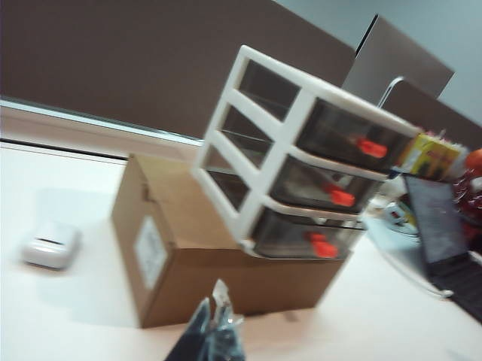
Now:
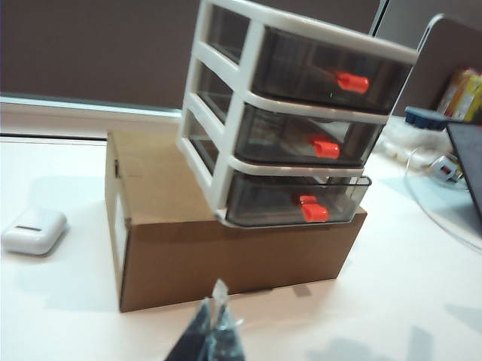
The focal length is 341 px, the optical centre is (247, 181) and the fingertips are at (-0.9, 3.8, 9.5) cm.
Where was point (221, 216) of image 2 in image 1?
[247, 246]
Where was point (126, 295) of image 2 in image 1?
[151, 313]
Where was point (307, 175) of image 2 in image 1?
[315, 217]
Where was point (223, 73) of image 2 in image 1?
[261, 123]
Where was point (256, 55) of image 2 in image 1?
[304, 118]
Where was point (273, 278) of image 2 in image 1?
[270, 304]
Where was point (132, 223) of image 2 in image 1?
[177, 247]
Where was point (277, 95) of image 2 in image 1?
[314, 152]
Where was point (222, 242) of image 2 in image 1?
[241, 269]
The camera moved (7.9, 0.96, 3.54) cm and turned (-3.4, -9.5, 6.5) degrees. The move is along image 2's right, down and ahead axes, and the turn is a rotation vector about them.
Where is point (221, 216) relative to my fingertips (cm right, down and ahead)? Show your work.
Same point in image 1: (247, 246)
Lens distortion: small
Corrected for the turn = (247, 246) rotated by (3.4, 9.5, -6.5) degrees = (310, 222)
Parallax in x = 310 - 221 = 89 px
Pixels from centre = 310 - 247 = 63 px
Depth = (focal length * move right - pixels from centre * move ahead) / parallax = (341 * 7.9 - 63 * 3.54) / 89 = (2693.9 - 223.02) / 89 = 2470.88 / 89 = 27.8 cm
Right of the camera = (x - centre x) * depth / focal length = (221 - 247) * 27.8 / 341 = -2.1 cm
Down from the camera = (y - centre y) * depth / focal length = (216 - 181) * 27.8 / 341 = 2.9 cm
From the fingertips = (right, down, depth) - fingertips = (-2.1, 2.9, 27.8) - (-0.9, 3.8, 9.5) = (-1.2, -0.9, 18.3) cm
Between the fingers? no
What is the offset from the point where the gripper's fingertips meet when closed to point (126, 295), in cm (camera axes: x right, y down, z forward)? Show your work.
Same point in image 1: (151, 313)
Lens distortion: small
Corrected for the turn = (151, 313) rotated by (3.4, 9.5, -6.5) degrees = (225, 293)
Parallax in x = 225 - 126 = 99 px
Pixels from centre = 225 - 247 = -22 px
Depth = (focal length * move right - pixels from centre * move ahead) / parallax = (341 * 7.9 - (-22) * 3.54) / 99 = (2693.9 - (-77.88)) / 99 = 2771.78 / 99 = 28.0 cm
Right of the camera = (x - centre x) * depth / focal length = (126 - 247) * 28.0 / 341 = -9.9 cm
Down from the camera = (y - centre y) * depth / focal length = (295 - 181) * 28.0 / 341 = 9.4 cm
From the fingertips = (right, down, depth) - fingertips = (-9.9, 9.4, 28.0) - (-0.9, 3.8, 9.5) = (-9.0, 5.6, 18.5) cm
Between the fingers? no
